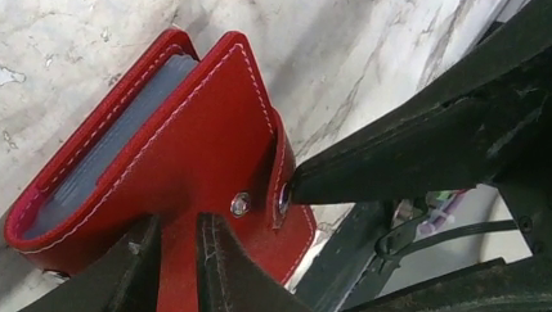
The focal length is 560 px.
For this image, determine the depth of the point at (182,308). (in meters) 0.170
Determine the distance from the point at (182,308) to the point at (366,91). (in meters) 0.159
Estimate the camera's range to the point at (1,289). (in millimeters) 131
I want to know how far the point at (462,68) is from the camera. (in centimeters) 16.7
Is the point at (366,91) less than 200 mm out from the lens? no
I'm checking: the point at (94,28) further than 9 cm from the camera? yes
